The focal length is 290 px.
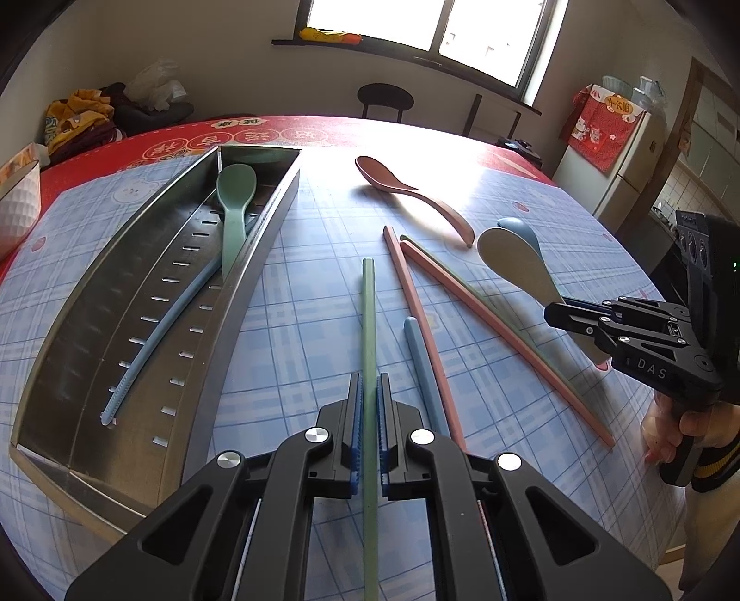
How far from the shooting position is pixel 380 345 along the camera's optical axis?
0.504ft

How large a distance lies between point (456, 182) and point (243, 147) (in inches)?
10.47

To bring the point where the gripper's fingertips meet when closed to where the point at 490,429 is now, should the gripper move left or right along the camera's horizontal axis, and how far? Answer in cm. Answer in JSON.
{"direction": "right", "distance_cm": 6.5}

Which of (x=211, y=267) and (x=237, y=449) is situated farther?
(x=211, y=267)

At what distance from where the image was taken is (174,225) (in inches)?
6.76

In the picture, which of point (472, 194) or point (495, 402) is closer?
point (495, 402)

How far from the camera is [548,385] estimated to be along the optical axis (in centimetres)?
15.7

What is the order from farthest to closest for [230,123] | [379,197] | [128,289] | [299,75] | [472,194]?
[299,75]
[230,123]
[472,194]
[379,197]
[128,289]

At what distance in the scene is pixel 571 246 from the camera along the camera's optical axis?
313 mm

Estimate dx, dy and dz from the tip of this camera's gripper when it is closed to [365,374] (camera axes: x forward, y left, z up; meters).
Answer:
(0.002, 0.001, 0.003)

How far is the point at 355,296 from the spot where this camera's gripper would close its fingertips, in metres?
0.060

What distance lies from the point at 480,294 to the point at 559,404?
96 mm

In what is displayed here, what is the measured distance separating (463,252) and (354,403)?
0.178 metres

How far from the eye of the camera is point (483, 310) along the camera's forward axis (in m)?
0.181

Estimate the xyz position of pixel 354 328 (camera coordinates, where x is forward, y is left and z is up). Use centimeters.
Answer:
(15.7, 0.8, -1.1)

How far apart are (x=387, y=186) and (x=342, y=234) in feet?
0.299

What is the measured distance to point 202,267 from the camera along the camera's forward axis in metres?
0.163

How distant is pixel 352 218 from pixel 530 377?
18.2 cm

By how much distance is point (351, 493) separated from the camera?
0.220ft

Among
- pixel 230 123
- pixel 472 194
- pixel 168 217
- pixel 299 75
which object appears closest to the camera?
pixel 168 217

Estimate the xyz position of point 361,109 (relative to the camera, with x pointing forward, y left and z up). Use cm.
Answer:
(105.3, 2.8, 88.8)

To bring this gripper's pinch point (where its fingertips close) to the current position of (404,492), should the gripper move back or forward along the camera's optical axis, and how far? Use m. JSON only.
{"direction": "back", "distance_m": 0.064}

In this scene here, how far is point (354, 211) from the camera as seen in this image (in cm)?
23.8

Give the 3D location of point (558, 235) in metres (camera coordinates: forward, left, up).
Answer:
(0.324, -0.267, 0.101)

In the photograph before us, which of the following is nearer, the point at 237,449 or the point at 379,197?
the point at 237,449

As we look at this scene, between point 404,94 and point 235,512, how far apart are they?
134.5cm

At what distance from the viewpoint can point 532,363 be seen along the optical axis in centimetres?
16.4
